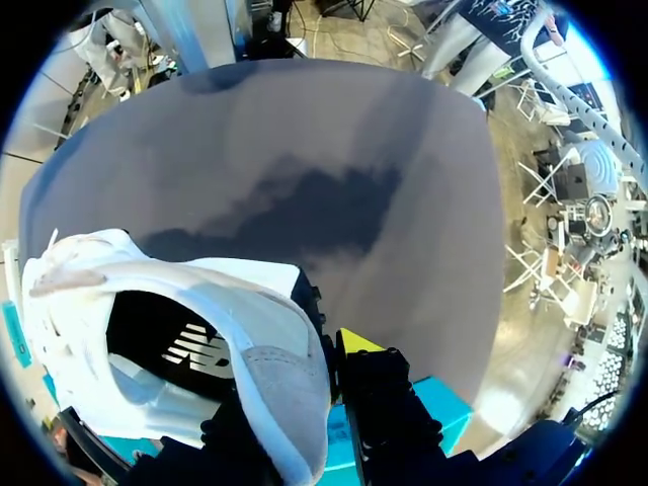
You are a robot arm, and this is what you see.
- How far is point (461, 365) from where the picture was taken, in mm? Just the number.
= 378
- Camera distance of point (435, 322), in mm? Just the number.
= 349
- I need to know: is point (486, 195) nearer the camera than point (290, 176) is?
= no
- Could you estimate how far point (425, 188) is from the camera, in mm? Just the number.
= 329
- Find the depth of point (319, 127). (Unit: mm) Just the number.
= 291
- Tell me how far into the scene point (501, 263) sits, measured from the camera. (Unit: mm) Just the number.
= 382
